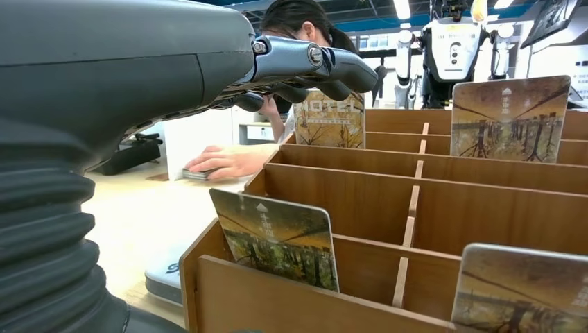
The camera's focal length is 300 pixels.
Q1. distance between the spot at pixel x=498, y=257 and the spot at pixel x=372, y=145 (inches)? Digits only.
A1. 5.6

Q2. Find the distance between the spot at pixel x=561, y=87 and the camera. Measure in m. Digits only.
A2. 0.149

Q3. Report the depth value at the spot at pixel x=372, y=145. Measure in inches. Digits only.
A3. 8.2

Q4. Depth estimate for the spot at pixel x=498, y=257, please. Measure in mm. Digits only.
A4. 73

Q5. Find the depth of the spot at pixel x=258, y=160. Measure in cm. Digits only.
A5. 57.1

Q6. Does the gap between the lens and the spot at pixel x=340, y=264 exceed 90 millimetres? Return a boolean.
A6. True

